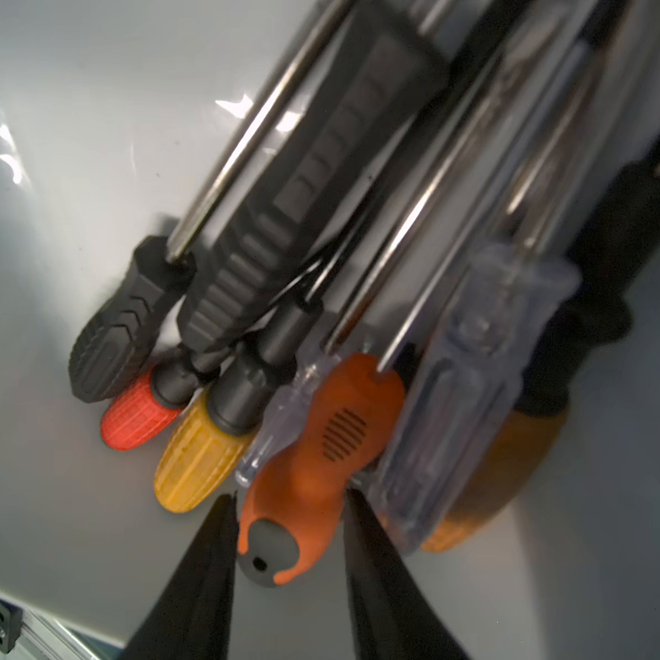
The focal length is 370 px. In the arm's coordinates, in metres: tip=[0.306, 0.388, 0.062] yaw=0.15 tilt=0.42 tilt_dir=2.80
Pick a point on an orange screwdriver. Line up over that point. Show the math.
Orange screwdriver: pixel (326, 441)
Spot straight below the gripper: (308, 516)
Error right in the image ~ 0.003 m
Error up in the image ~ 0.020 m
Image right, in the arm's axes = (cos(yaw), sin(yaw)) = (cos(0.15), sin(0.15)) = (0.989, 0.149)
Image up, in the arm's axes = (-sin(yaw), cos(yaw)) = (-0.149, 0.989)
Move = error right * image right + error up * image up = 0.003 * (0.989, 0.149) + 0.020 * (-0.149, 0.989) = (0.000, 0.020) m
Goal = tip + move = (0.306, 0.388) + (0.000, 0.020) = (0.306, 0.408) m
Distance to move = sqrt(0.000**2 + 0.020**2) = 0.02000 m
Lined up to begin with (within 0.02 m)? 0.02000 >= 0.02, so no
